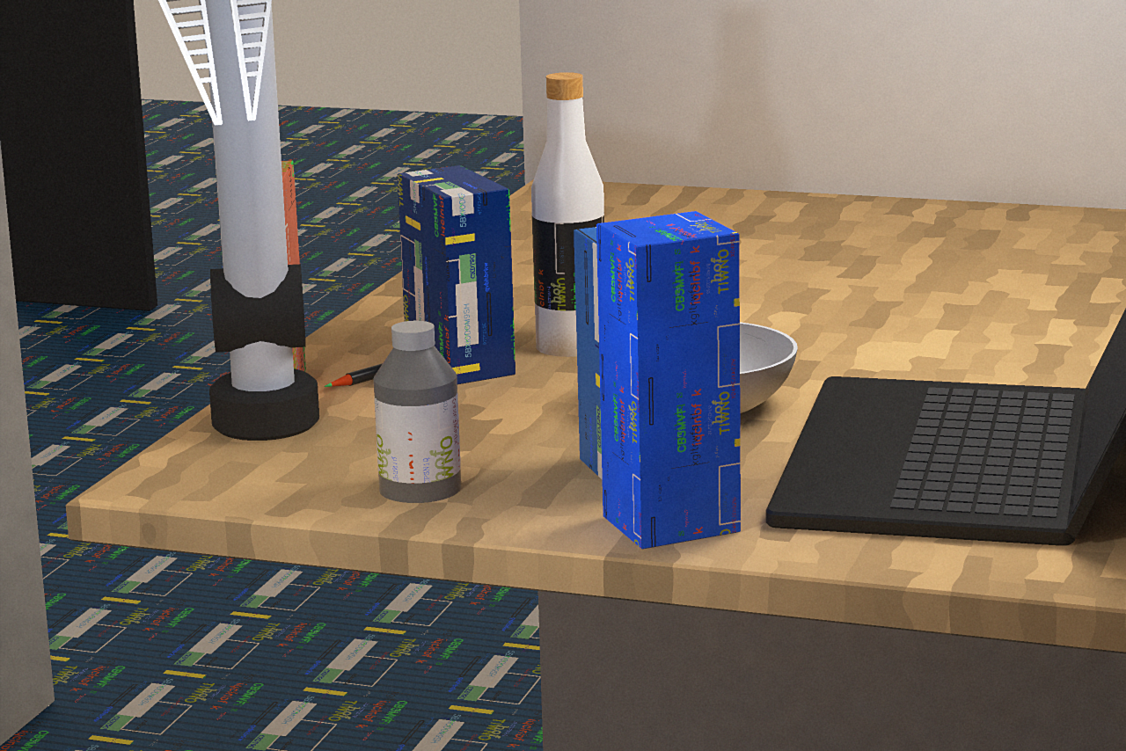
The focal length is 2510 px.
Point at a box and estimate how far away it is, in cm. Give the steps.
Position in the image: (459, 267)
Endpoints: (452, 166), (462, 382)
Size in the image = sqrt((462 - 452)**2 + (382 - 166)**2) = 216 px
True size ~ 17.9 cm
Distance = focal length * true size / size in the image = 2510 * 17.9 / 216 = 208.0 cm
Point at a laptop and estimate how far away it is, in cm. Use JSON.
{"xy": [955, 456], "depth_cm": 180.1}
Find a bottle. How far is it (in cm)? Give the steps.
Position in the image: (561, 213)
Endpoints: (567, 72), (567, 356)
Size in the image = 356 - 72 = 284 px
True size ~ 23.6 cm
Distance = focal length * true size / size in the image = 2510 * 23.6 / 284 = 208.6 cm
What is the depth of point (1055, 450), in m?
1.809
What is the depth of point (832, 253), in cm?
238.2
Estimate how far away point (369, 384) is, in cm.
203.8
